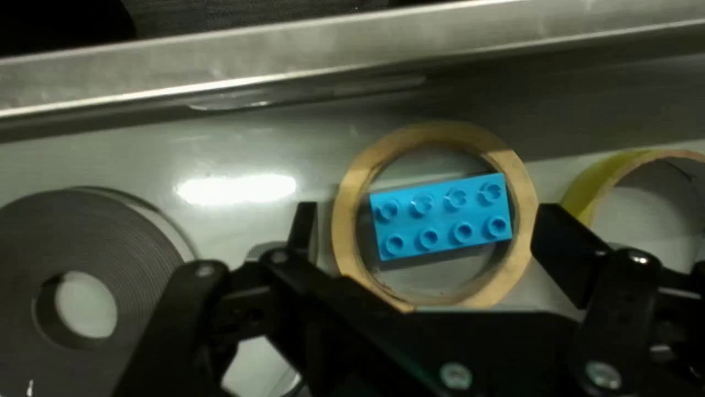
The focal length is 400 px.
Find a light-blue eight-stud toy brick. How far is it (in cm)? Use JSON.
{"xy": [443, 215], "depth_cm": 22.6}
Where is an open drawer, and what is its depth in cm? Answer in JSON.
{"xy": [330, 55], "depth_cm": 16.2}
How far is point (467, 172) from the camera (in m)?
0.242
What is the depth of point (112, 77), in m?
0.159
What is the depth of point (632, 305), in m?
0.089
